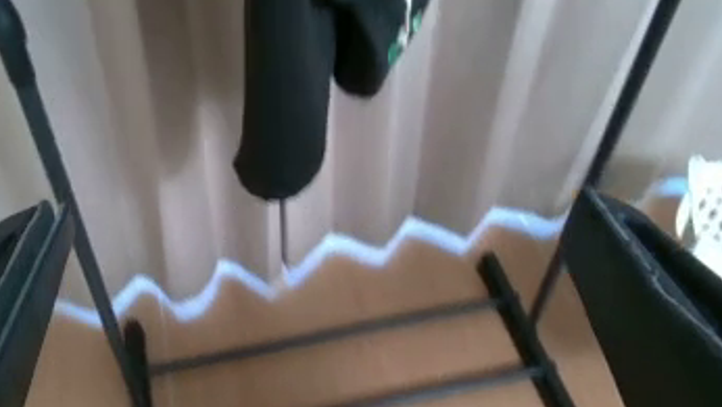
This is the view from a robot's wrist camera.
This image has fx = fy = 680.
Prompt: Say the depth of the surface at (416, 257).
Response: 1.54 m

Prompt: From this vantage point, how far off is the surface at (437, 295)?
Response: 1.48 m

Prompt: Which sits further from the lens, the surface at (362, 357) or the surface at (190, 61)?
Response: The surface at (362, 357)

